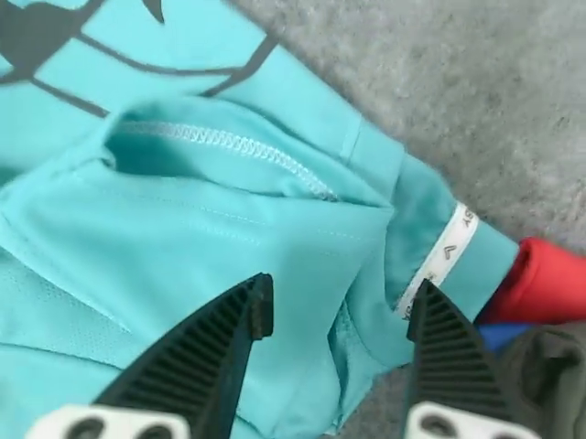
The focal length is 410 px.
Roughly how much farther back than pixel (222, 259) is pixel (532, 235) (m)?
0.04 metres.
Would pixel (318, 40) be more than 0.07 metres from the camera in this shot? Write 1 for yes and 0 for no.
1
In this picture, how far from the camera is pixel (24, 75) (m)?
0.15 metres.
